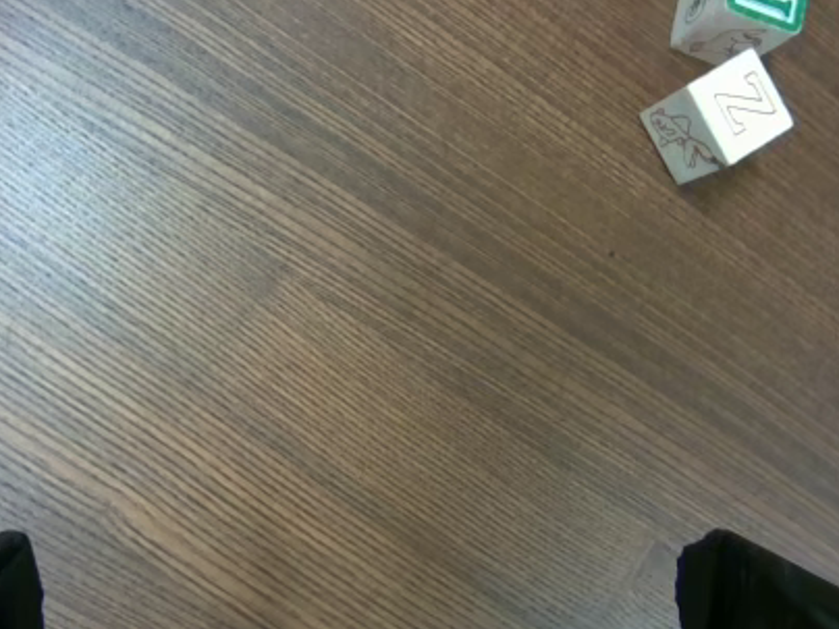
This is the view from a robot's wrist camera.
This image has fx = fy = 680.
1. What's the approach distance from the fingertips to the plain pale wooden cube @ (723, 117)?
16.2 cm
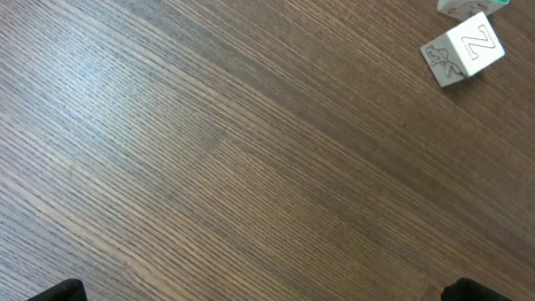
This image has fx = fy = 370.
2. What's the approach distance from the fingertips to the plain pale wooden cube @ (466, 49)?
16.2 cm
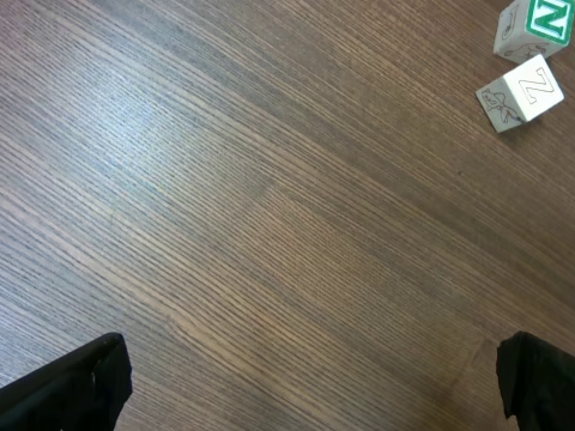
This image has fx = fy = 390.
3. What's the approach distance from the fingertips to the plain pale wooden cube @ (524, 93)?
16.2 cm
